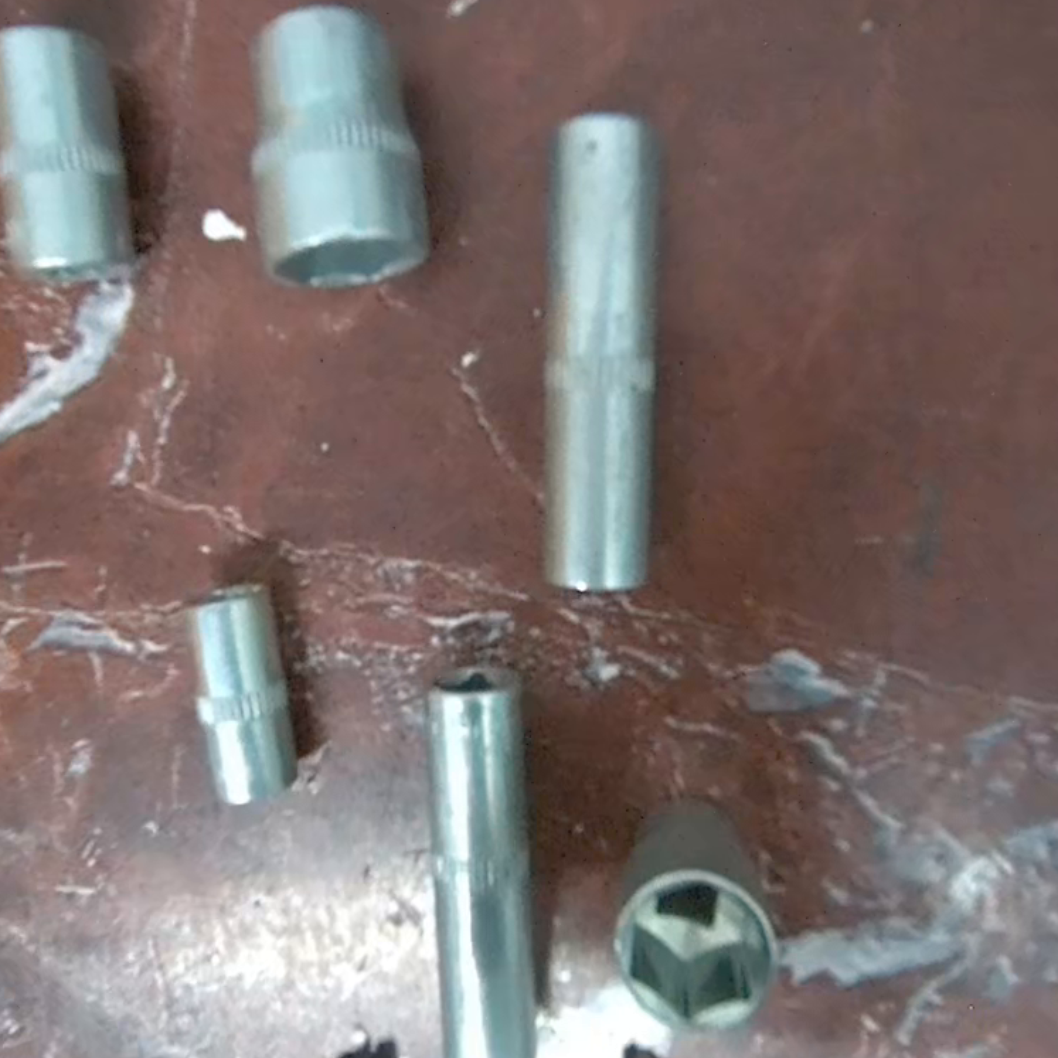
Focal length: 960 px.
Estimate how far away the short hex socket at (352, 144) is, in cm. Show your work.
Actual size ≈ 1.7 cm
Edge pixels: (253, 154), (413, 139)
Size in the image = √((413 - 253)² + (154 - 139)²) = 161 px
Depth = focal length · actual size / size in the image = 960 · 1.7 / 161 = 10.1 cm
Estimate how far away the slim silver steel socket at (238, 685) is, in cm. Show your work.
Actual size ≈ 2.5 cm
Edge pixels: (223, 588), (257, 801)
Size in the image = √((257 - 223)² + (801 - 588)²) = 216 px
Depth = focal length · actual size / size in the image = 960 · 2.5 / 216 = 11.1 cm
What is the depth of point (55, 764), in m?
0.135
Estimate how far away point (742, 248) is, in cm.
10.8
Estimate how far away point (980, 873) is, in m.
0.112
